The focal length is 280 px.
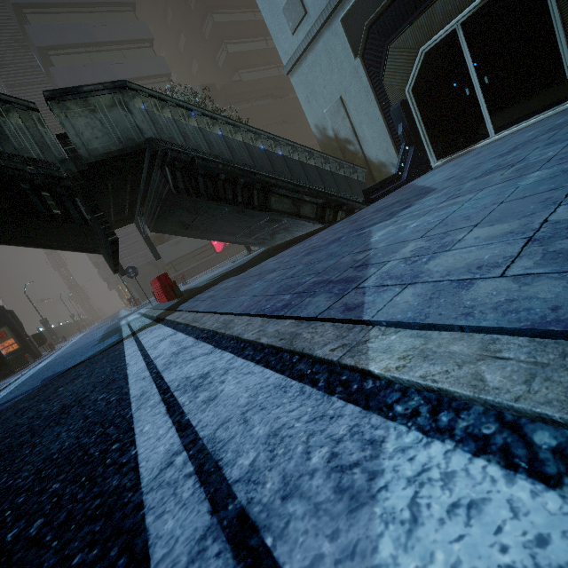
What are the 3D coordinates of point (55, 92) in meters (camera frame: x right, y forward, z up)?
(-3.65, 4.54, 3.06)

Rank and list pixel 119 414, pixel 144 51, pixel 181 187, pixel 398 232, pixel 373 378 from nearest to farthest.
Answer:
pixel 373 378
pixel 119 414
pixel 398 232
pixel 181 187
pixel 144 51

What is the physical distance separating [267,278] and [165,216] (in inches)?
201

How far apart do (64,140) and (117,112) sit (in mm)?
1067

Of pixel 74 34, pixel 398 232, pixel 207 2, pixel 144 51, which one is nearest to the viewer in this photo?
pixel 398 232

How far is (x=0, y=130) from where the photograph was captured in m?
4.30

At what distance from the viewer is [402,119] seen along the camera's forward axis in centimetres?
856

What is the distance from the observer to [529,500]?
0.53m

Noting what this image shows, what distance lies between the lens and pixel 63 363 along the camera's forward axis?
23.6ft

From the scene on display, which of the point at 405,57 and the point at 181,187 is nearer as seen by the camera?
the point at 181,187

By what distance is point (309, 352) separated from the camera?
1393 millimetres

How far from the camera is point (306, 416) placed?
102 cm

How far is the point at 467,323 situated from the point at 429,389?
0.96 ft

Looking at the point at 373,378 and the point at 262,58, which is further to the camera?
the point at 262,58

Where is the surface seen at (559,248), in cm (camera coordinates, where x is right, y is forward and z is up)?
(112, 115, 15)

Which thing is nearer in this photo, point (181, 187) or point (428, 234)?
point (428, 234)

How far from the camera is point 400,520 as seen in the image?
574 millimetres

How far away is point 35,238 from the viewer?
22.2ft

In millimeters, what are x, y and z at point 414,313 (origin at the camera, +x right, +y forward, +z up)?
(555, 1204, -126)

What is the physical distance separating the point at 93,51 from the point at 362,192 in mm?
28263

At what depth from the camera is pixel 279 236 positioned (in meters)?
9.69

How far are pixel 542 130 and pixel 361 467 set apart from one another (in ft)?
23.0

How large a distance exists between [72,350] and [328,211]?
34.0ft
